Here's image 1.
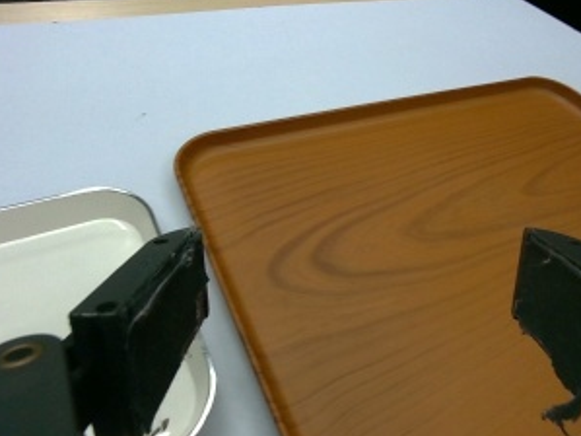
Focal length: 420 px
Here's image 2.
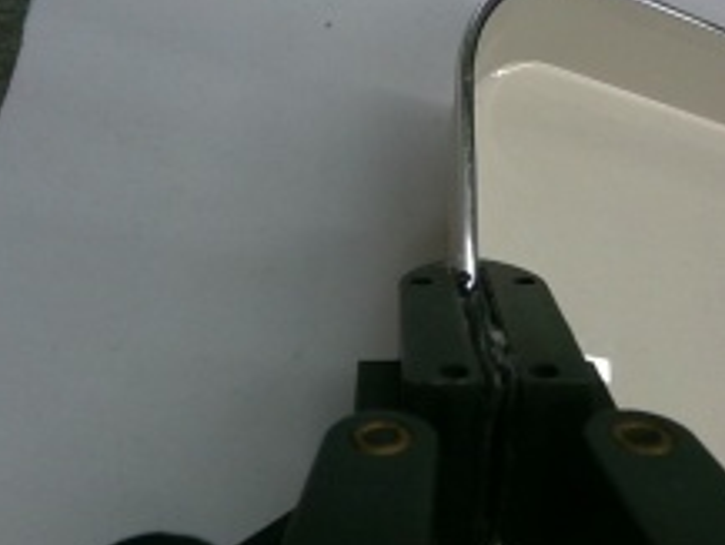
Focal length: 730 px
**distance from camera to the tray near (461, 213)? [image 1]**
26 centimetres

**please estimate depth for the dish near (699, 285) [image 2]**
15 centimetres

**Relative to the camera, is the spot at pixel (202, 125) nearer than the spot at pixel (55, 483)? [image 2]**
nope

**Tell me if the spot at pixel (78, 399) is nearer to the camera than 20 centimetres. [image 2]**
yep

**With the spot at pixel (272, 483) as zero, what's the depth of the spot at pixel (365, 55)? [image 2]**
3 centimetres

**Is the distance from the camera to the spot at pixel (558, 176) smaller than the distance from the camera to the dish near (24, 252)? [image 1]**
nope

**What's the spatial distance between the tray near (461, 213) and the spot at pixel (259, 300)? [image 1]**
14 centimetres

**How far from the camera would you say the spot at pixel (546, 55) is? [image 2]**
14 centimetres

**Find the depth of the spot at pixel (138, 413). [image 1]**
7 centimetres

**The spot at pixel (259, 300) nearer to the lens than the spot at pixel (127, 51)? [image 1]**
yep

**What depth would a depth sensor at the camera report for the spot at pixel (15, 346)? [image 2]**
10 centimetres

